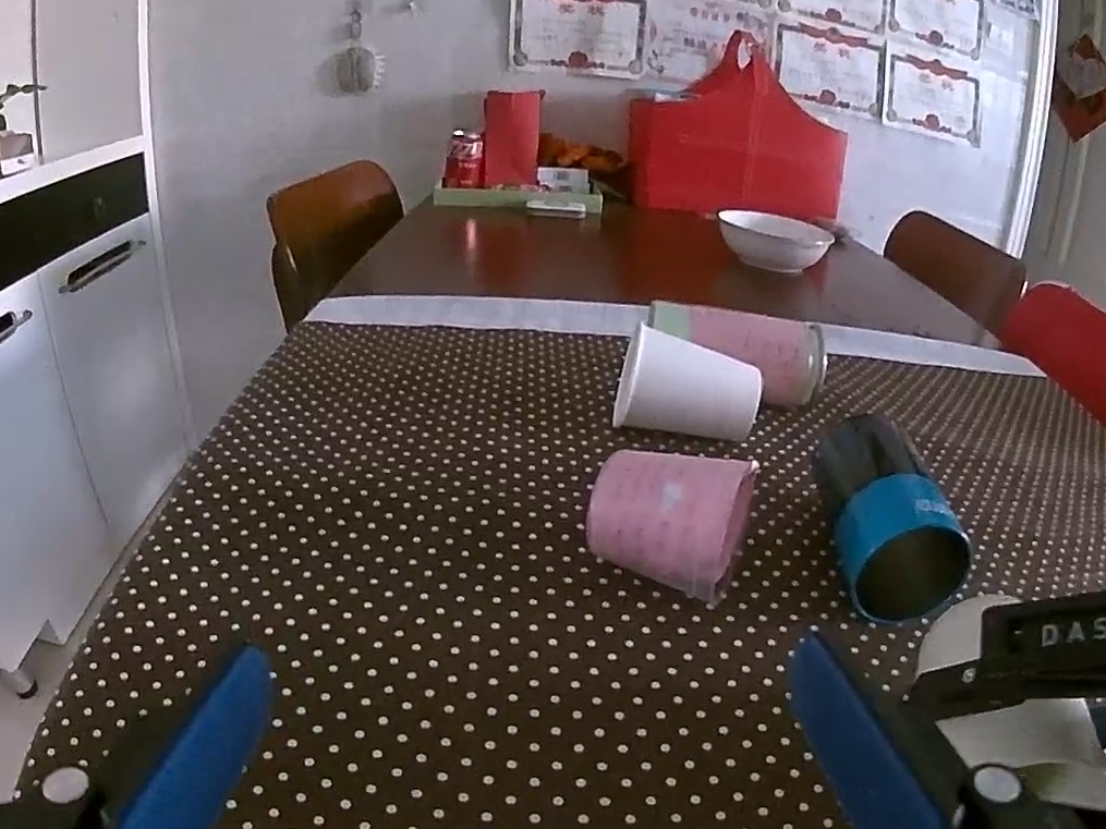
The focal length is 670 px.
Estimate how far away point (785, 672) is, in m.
0.283
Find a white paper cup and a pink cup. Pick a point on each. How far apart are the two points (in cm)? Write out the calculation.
White paper cup: pixel (675, 385), depth ≈ 42.4 cm
Pink cup: pixel (669, 517), depth ≈ 30.0 cm
Gap in the image plane ≈ 8.0 cm
Depth gap = 42.4 − 30.0 = 12.4 cm
Straight-line distance = √(gap in the image plane² + depth gap²) = √(8.0² + 12.4²) = 14.8 cm
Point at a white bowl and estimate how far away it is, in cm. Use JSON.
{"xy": [772, 242], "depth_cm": 83.6}
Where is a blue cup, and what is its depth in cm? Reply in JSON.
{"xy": [904, 552], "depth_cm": 29.6}
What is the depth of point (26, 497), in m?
1.011
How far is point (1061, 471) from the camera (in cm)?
44.2
